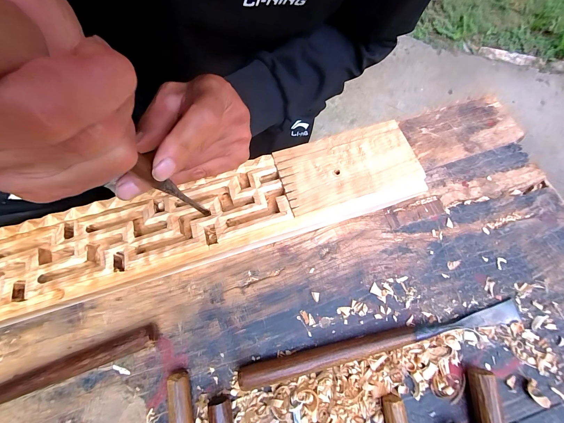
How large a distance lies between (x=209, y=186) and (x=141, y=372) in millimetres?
172

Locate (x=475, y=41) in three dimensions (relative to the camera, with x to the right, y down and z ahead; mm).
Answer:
(739, -650, 967)

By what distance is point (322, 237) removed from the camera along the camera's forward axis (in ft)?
0.834

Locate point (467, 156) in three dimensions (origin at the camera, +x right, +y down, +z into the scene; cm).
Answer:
(21.0, -6.2, 28.6)

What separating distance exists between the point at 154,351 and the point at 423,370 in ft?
0.768

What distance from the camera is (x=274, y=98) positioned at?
0.299 m

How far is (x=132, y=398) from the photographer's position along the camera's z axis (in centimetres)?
21.0

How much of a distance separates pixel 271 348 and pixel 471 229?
0.231 m

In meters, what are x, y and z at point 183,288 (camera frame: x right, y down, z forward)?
(-0.093, 0.073, 0.238)

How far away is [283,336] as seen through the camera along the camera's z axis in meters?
0.227

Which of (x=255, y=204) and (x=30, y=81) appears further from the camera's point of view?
(x=255, y=204)

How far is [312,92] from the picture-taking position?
318 mm

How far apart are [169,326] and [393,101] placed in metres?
0.948

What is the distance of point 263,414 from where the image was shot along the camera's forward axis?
0.205 metres

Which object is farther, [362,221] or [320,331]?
[362,221]

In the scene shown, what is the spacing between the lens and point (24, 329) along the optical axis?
0.225 m

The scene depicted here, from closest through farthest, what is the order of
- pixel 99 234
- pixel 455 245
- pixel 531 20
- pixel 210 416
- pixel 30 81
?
pixel 30 81
pixel 210 416
pixel 99 234
pixel 455 245
pixel 531 20

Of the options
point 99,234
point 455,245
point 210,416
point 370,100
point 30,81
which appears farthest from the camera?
point 370,100

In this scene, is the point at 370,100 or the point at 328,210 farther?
the point at 370,100

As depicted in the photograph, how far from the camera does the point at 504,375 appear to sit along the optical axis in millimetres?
218

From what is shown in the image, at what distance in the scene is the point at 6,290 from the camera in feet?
0.684

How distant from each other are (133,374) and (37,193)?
0.180m

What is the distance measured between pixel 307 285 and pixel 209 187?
0.437 feet
